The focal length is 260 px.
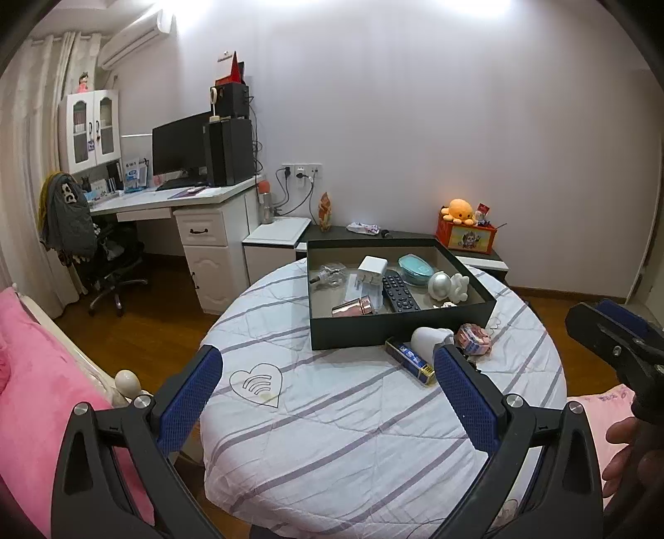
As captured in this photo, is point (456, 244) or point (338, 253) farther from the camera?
point (456, 244)

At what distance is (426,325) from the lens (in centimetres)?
32.3

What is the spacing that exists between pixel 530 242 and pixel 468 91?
1.110 meters

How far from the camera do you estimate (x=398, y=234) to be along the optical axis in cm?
150.1

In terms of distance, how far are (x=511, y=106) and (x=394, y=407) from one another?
174.1 cm

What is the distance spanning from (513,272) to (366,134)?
4.654ft

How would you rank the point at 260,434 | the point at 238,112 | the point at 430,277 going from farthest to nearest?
the point at 238,112, the point at 430,277, the point at 260,434

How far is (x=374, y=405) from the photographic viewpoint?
253mm

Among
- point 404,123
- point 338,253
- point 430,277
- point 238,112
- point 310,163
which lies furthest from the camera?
point 310,163

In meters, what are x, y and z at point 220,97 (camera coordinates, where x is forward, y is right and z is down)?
(1.031, -0.557, -0.931)

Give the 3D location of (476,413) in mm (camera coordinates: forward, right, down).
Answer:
(66, 51, 48)

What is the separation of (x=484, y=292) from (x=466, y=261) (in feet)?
3.225

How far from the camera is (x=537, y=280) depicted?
1.501 metres

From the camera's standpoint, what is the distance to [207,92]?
4.128 ft

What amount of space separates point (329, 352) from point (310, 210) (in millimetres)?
1359

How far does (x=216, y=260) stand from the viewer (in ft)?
4.085

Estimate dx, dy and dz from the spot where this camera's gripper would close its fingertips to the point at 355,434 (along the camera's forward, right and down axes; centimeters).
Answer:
(9.0, 3.0, 12.9)

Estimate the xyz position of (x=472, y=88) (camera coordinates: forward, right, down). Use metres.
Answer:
(1.014, 0.853, -1.082)

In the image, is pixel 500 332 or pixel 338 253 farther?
pixel 338 253

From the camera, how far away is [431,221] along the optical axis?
1.488 meters

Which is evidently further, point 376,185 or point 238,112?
point 376,185

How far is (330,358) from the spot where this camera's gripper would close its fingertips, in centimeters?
20.1

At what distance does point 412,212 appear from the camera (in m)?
1.484

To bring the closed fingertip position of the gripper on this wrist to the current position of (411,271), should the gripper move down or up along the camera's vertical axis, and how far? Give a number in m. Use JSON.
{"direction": "up", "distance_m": 0.037}

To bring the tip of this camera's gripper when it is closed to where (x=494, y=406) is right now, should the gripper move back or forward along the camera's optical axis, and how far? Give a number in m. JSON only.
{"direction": "back", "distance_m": 0.070}

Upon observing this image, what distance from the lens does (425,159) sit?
131.2cm

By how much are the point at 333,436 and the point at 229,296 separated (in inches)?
50.04
